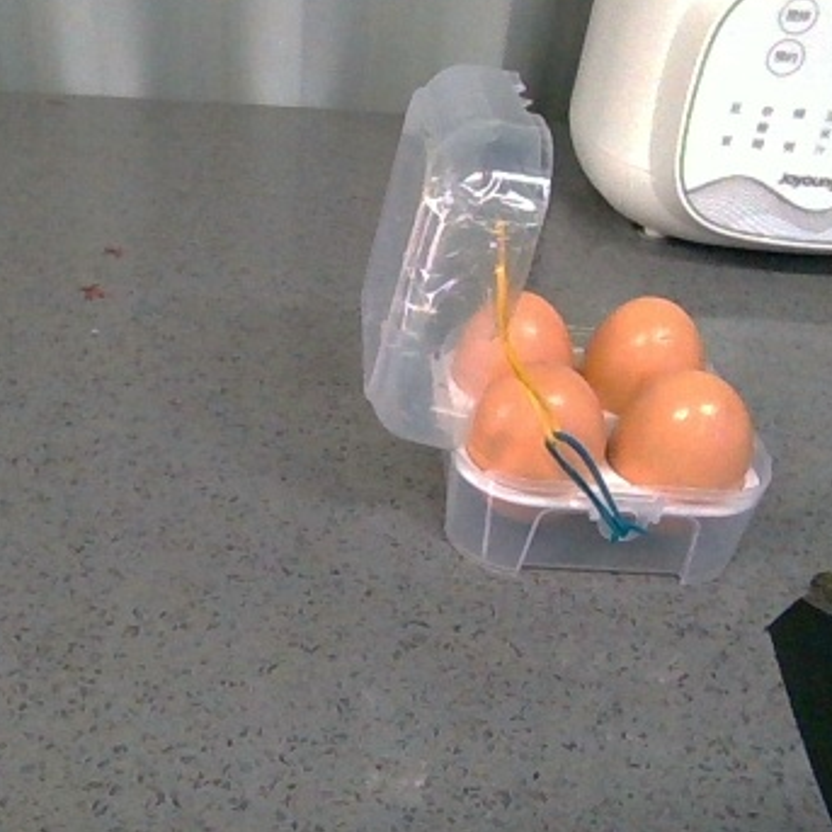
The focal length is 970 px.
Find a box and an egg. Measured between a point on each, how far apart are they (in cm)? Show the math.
Box: pixel (469, 195), depth: about 24.4 cm
Egg: pixel (682, 437), depth: about 29.1 cm
Difference in the image plane: about 9.6 cm
Depth difference = 29.1 - 24.4 = 4.7 cm
Straight-line distance = sqrt(difference in the image plane^2 + depth difference^2) = sqrt(9.6^2 + 4.7^2) = 10.7 cm
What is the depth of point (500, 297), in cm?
26.1
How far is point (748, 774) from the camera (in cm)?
24.8
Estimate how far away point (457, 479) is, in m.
0.31
